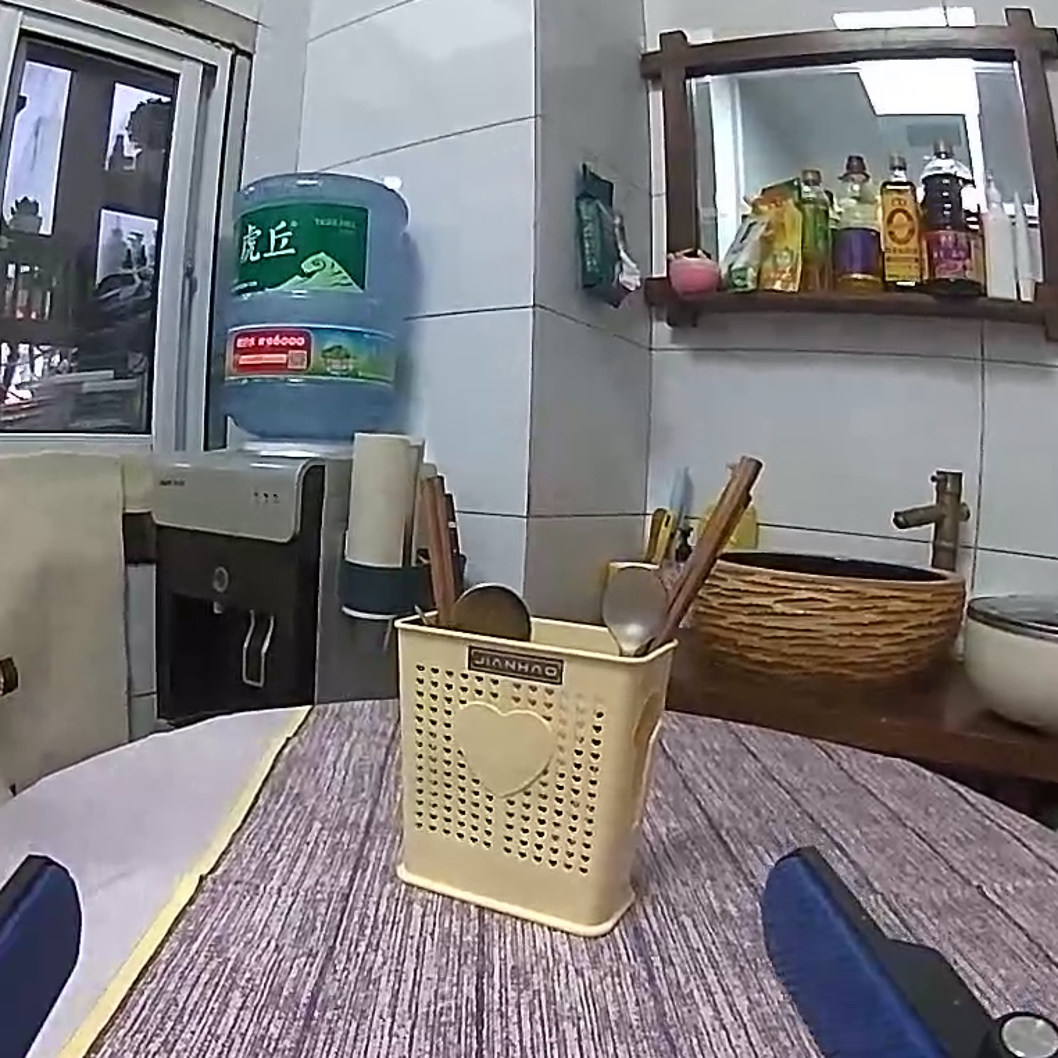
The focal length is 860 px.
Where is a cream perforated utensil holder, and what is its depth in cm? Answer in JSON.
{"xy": [522, 742], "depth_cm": 43.2}
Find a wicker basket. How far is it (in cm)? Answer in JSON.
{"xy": [768, 615], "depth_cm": 95.4}
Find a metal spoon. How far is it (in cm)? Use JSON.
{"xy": [637, 597], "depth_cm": 43.9}
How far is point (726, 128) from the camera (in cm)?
128.2
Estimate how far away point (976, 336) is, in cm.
108.1
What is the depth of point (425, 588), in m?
1.127
